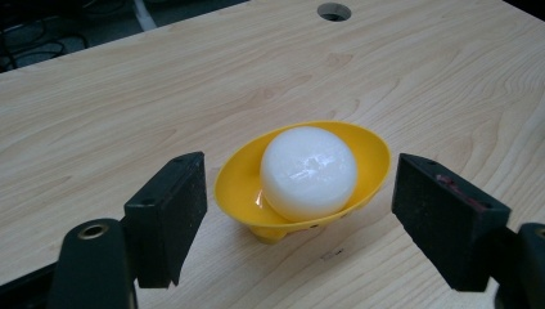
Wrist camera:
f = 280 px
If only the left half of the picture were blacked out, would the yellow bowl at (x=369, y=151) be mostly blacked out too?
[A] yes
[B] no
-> B
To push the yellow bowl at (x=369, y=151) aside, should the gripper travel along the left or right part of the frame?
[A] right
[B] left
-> A
